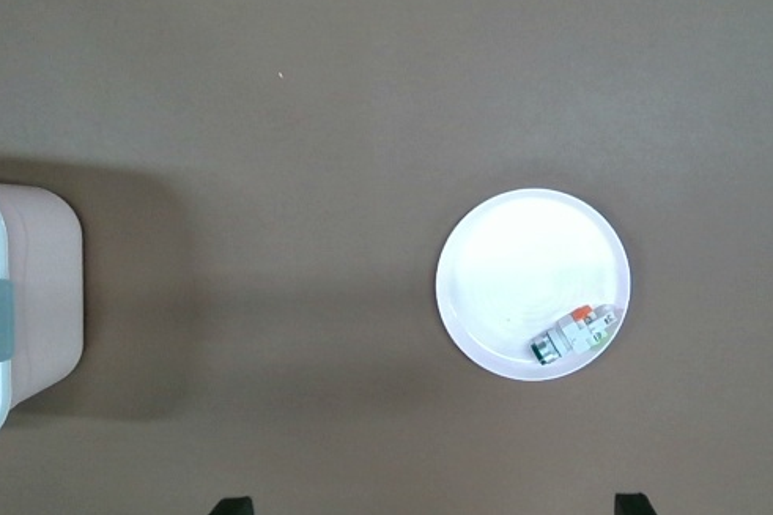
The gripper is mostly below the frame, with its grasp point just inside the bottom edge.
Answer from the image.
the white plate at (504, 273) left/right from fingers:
Right 4 cm.
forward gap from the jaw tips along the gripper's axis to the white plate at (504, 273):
43 cm.
